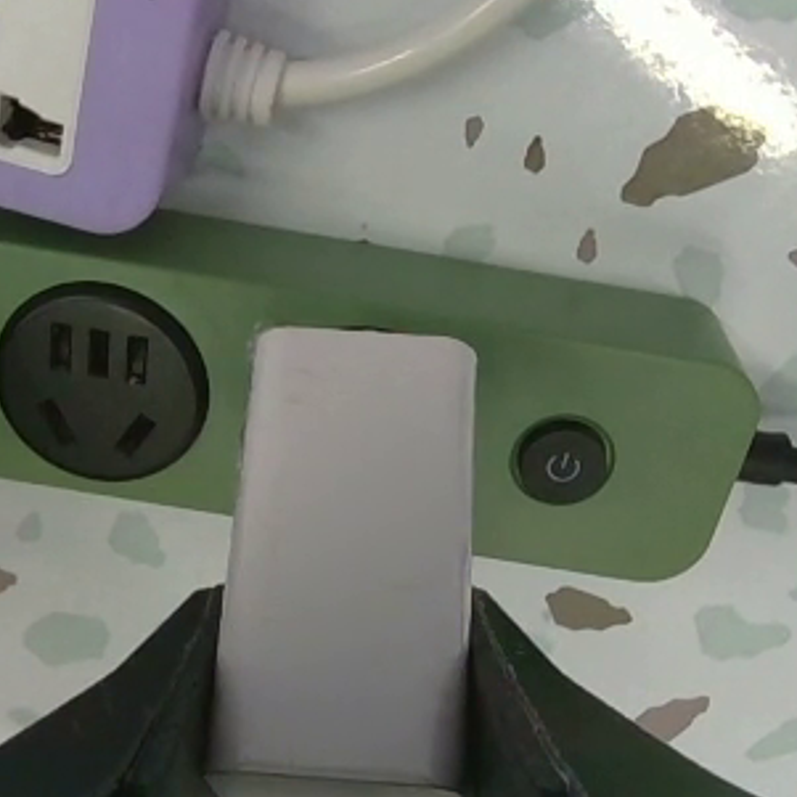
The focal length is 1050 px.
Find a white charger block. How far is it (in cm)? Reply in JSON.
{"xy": [342, 655], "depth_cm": 12.4}
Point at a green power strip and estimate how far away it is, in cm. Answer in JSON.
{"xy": [631, 364], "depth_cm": 16.8}
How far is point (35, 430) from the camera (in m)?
0.18
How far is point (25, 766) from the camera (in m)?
0.08
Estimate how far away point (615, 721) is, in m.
0.09
